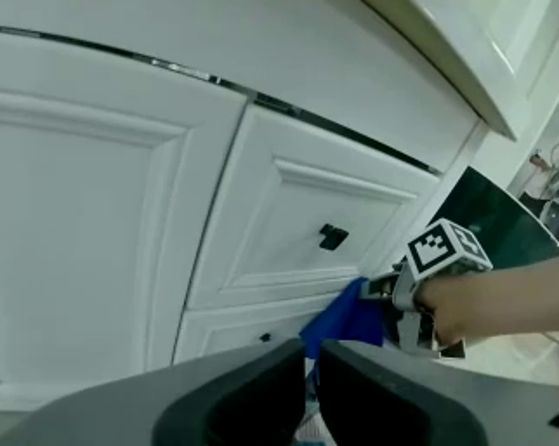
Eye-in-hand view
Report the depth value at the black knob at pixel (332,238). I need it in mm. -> 279 millimeters
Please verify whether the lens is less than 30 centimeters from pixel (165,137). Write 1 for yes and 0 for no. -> 1
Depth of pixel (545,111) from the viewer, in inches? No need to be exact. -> 46 inches
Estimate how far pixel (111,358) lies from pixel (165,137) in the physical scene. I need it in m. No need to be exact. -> 0.27 meters
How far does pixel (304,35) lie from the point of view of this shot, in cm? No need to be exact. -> 14 centimeters
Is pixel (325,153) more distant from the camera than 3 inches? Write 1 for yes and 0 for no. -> 1
